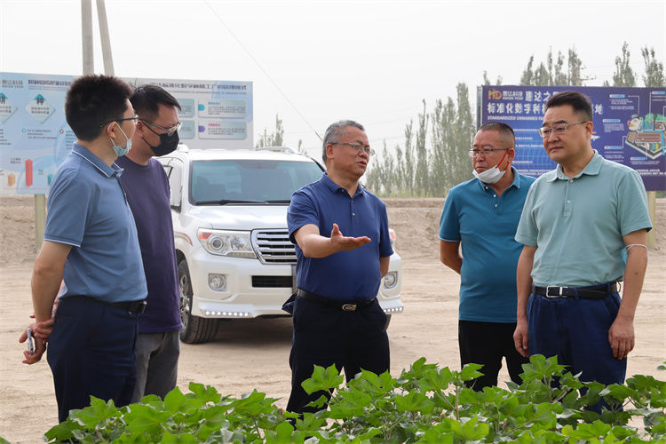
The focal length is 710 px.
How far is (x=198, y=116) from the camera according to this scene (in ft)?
70.5

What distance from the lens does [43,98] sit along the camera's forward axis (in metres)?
17.9

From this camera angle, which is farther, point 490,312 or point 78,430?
point 490,312

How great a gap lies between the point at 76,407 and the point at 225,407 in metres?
1.39

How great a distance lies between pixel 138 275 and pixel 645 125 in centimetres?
1971

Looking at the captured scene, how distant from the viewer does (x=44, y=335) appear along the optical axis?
290cm

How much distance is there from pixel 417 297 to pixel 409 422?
1125 centimetres

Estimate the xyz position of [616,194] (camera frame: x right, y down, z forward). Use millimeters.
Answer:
(1365, -135, 3438)

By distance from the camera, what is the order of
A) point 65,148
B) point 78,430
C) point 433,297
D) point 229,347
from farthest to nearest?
1. point 65,148
2. point 433,297
3. point 229,347
4. point 78,430

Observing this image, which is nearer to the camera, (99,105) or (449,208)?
(99,105)

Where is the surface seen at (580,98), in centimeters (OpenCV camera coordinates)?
(125, -63, 362)

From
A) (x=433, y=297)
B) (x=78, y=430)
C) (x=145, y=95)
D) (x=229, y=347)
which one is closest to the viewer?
(x=78, y=430)

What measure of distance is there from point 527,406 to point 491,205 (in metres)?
2.54

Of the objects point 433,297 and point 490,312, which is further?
point 433,297

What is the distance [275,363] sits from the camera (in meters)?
7.24

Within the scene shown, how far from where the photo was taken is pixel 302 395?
12.5 ft

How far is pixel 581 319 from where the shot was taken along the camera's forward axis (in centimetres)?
341

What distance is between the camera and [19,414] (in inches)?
216

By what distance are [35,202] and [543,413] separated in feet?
59.1

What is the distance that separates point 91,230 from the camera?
2922 millimetres

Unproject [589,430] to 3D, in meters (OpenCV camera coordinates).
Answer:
(0.63, 0.51, 1.75)

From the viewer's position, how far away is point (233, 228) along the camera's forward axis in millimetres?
7602

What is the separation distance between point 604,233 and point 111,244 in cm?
228
